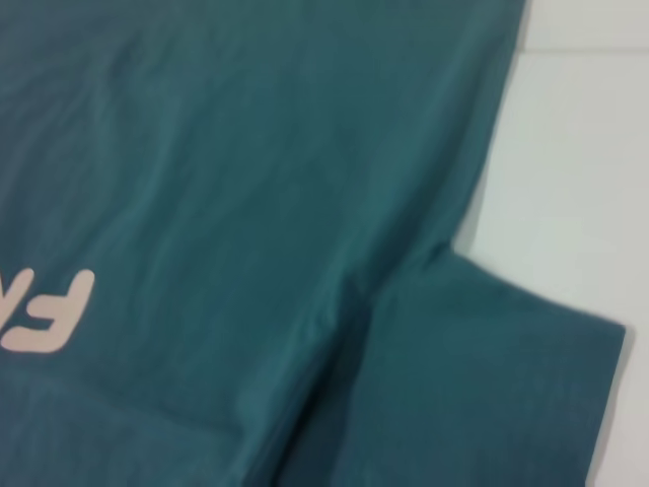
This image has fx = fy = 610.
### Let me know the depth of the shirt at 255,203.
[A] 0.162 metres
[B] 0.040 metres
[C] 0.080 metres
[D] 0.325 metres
D

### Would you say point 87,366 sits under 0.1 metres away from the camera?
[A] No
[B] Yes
A

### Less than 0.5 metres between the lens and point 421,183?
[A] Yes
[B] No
A

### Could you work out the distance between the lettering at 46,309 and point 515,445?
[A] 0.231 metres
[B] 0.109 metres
A

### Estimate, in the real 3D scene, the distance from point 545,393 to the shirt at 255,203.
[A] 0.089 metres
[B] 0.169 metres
B

